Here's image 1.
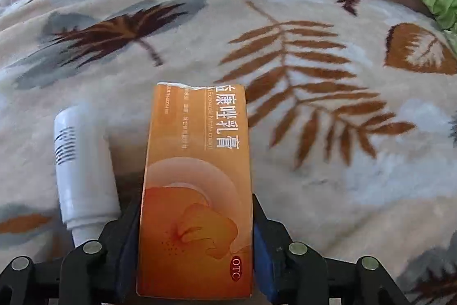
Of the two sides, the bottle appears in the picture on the left.
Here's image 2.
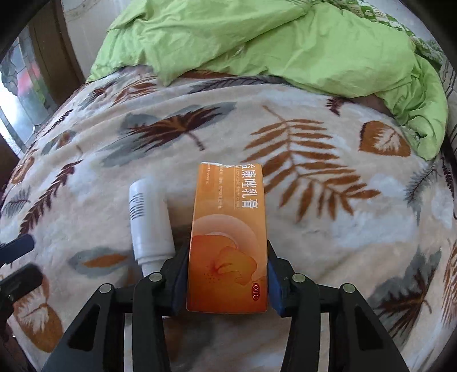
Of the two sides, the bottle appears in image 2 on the left.
